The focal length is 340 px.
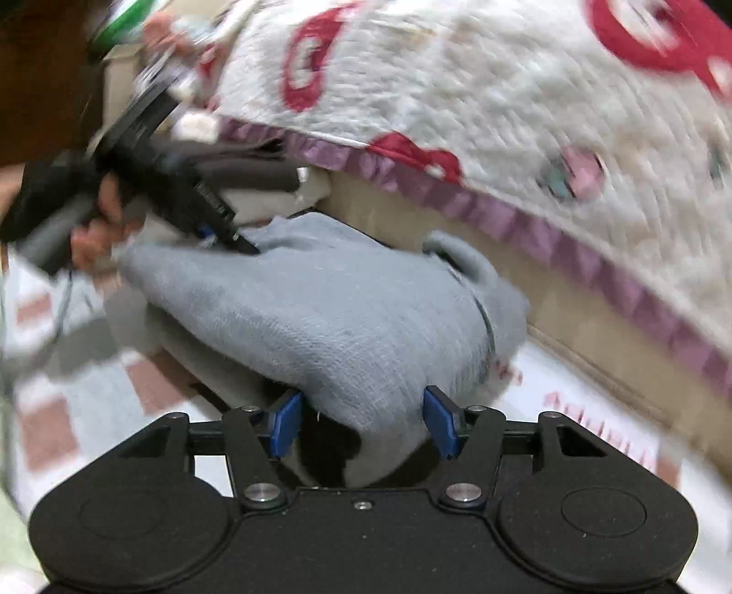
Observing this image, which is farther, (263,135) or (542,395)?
(263,135)

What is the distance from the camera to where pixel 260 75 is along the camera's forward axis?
610mm

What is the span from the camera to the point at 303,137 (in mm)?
532

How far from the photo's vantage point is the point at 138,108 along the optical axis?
178 mm

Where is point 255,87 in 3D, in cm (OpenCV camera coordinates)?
(-24.3, -52.2, 62.7)

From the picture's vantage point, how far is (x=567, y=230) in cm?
32.8

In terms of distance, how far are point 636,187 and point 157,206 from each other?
1.526ft

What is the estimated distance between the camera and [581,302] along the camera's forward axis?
34.6 cm

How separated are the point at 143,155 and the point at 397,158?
33.4cm

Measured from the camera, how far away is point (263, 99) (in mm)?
630

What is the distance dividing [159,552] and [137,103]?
281mm

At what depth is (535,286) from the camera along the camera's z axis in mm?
385

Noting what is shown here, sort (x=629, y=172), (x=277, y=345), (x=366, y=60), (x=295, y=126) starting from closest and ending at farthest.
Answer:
1. (x=277, y=345)
2. (x=629, y=172)
3. (x=366, y=60)
4. (x=295, y=126)

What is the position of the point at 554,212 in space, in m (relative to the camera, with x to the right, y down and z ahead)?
(0.221, -0.117, 0.333)

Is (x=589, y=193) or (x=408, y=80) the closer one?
(x=589, y=193)

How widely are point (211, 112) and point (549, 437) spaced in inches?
33.57

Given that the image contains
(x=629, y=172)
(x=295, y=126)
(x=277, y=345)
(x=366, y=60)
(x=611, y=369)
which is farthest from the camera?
(x=295, y=126)

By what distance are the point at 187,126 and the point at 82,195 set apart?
0.542 metres

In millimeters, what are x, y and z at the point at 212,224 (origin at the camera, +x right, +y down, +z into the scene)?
(-122, -74, 252)

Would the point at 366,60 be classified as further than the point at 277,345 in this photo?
Yes

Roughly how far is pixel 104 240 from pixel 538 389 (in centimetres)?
42.0

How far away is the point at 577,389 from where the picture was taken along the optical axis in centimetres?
32.1

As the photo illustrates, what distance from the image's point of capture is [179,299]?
19.9cm
